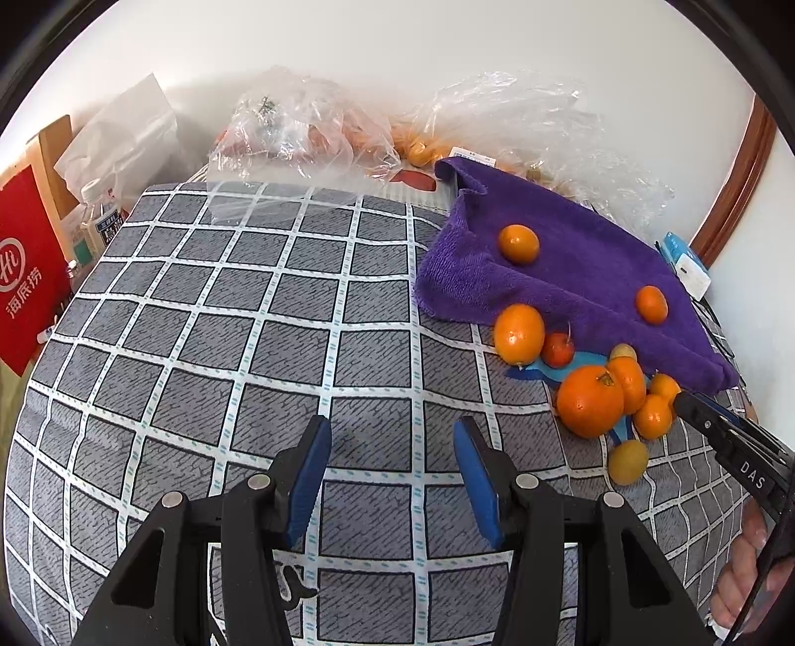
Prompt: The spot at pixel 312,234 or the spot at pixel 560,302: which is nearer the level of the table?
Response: The spot at pixel 312,234 is lower.

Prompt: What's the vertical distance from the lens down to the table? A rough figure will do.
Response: The camera is at 13 centimeters.

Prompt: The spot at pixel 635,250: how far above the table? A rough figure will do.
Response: Its height is 3 centimeters.

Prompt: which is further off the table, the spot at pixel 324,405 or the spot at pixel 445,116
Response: It's the spot at pixel 445,116.

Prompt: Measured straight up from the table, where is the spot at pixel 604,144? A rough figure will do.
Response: Its height is 13 centimeters.

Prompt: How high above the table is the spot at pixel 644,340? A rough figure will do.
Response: Its height is 3 centimeters.

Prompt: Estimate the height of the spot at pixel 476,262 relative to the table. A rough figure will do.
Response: Its height is 4 centimeters.

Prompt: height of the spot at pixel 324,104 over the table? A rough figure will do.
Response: It's 7 centimeters up.

